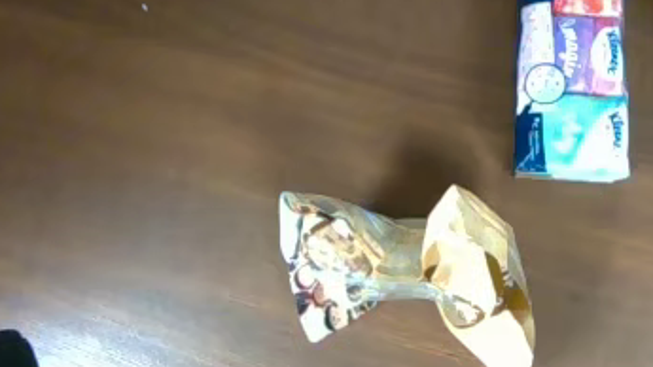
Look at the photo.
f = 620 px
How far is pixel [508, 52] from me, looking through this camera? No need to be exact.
Estimated at 45 centimeters.

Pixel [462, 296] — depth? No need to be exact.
37 centimeters from the camera.

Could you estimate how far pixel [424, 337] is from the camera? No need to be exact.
Roughly 44 centimeters.

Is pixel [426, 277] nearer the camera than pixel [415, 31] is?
yes

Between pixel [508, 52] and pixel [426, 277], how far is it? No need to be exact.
My estimate is 19 centimeters.

